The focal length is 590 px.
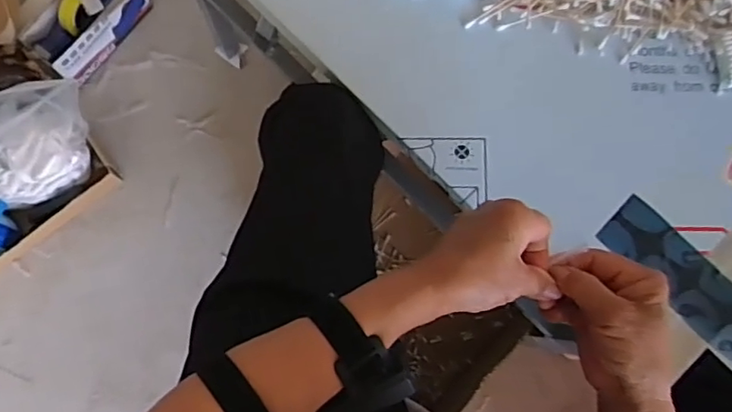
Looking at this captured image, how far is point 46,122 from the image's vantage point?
89.1cm

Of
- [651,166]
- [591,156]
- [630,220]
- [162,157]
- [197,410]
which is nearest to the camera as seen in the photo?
[197,410]

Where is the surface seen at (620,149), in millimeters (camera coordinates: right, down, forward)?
(297, -65, 706)

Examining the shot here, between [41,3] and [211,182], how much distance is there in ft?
1.363

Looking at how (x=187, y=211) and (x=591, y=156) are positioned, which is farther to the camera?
(x=187, y=211)

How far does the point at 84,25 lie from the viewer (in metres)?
0.959

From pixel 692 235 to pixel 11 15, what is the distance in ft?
3.425

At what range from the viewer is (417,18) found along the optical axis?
1.966ft

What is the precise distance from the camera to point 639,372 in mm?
384

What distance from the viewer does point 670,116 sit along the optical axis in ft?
2.007

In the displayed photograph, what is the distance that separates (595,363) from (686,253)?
0.237 m

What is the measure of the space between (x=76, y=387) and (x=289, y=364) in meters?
0.757

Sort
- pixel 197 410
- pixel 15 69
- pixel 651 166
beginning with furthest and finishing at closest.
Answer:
1. pixel 15 69
2. pixel 651 166
3. pixel 197 410

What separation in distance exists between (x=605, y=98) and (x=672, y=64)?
0.241ft

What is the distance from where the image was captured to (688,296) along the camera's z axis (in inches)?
22.85

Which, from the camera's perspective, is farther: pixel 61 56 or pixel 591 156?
pixel 61 56

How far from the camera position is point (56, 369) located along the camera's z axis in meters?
0.941

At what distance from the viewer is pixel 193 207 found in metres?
0.996

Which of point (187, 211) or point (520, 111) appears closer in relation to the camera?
point (520, 111)

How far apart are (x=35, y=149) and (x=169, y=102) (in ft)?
0.824

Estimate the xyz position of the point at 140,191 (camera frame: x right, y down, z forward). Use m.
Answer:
(-0.394, -0.025, 1.009)

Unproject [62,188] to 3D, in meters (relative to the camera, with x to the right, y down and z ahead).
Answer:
(-0.501, -0.029, 0.949)

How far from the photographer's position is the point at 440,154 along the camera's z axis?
1.910ft
